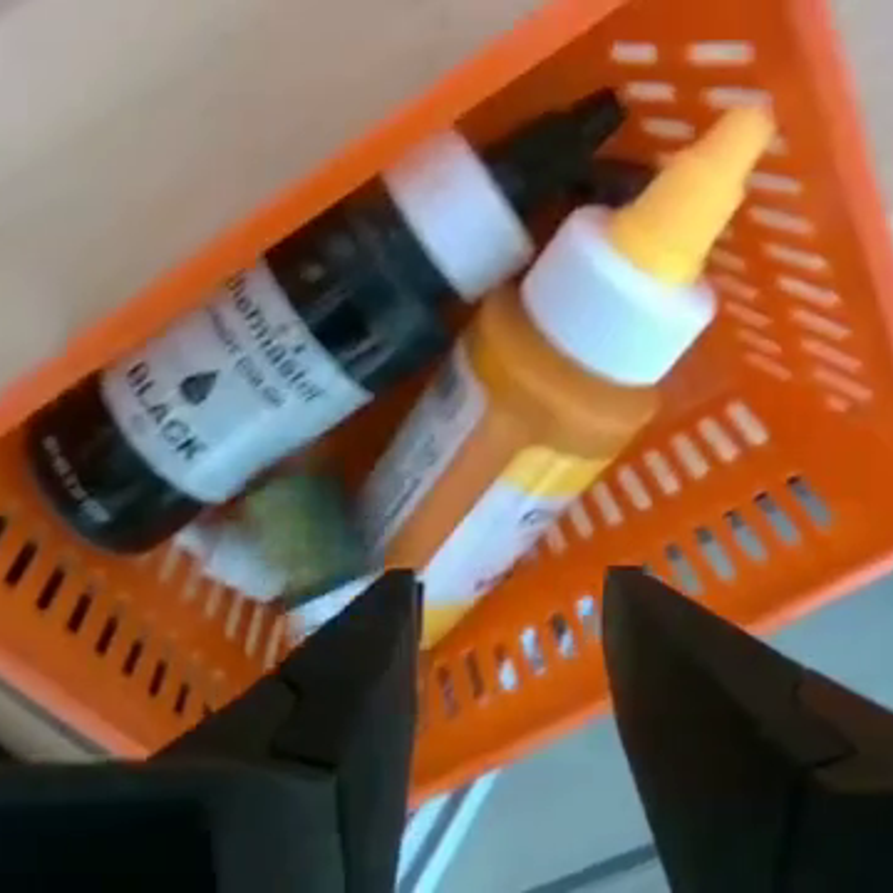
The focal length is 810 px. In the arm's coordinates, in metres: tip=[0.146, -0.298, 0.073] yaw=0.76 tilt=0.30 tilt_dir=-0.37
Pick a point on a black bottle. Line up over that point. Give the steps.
Black bottle: pixel (251, 373)
Spot straight below the gripper: (462, 446)
Offset right in the picture ≈ -0.036 m
Offset up in the picture ≈ 0.010 m
Picture right, in the arm's axes = (cos(yaw), sin(yaw)) = (cos(0.76), sin(0.76)) = (0.725, 0.689)
Picture up, in the arm's axes = (-sin(yaw), cos(yaw)) = (-0.689, 0.725)
Move = offset right × picture right + offset up × picture up = -0.036 × (0.725, 0.689) + 0.010 × (-0.689, 0.725) = (-0.033, -0.018) m
Goal = tip + move = (0.146, -0.298) + (-0.033, -0.018) = (0.113, -0.316) m
Distance to move = √((-0.033)² + (-0.018)²) = 0.038 m
Lined up before moving (within 0.02 m)? 0.038 ≥ 0.02, so no
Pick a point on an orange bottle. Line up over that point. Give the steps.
Orange bottle: pixel (549, 395)
Spot straight below the gripper: (462, 446)
Offset right in the picture ≈ 0.012 m
Offset up in the picture ≈ 0.013 m
Picture right, in the arm's axes = (cos(yaw), sin(yaw)) = (cos(0.76), sin(0.76)) = (0.725, 0.689)
Picture up, in the arm's axes = (-sin(yaw), cos(yaw)) = (-0.689, 0.725)
Move = offset right × picture right + offset up × picture up = 0.012 × (0.725, 0.689) + 0.013 × (-0.689, 0.725) = (0.000, 0.018) m
Goal = tip + move = (0.146, -0.298) + (0.000, 0.018) = (0.146, -0.280) m
Distance to move = √(0.000² + 0.018²) = 0.018 m
Lined up before moving (within 0.02 m)? 0.018 < 0.02, so yes
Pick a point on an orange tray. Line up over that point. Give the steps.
Orange tray: pixel (849, 323)
Spot straight below the gripper: (462, 446)
Offset right in the picture ≈ 0.062 m
Offset up in the picture ≈ 0.021 m
Picture right, in the arm's axes = (cos(yaw), sin(yaw)) = (cos(0.76), sin(0.76)) = (0.725, 0.689)
Picture up, in the arm's axes = (-sin(yaw), cos(yaw)) = (-0.689, 0.725)
Move = offset right × picture right + offset up × picture up = 0.062 × (0.725, 0.689) + 0.021 × (-0.689, 0.725) = (0.030, 0.058) m
Goal = tip + move = (0.146, -0.298) + (0.030, 0.058) = (0.176, -0.240) m
Distance to move = √(0.030² + 0.058²) = 0.065 m
Lined up before moving (within 0.02 m)? 0.065 ≥ 0.02, so no
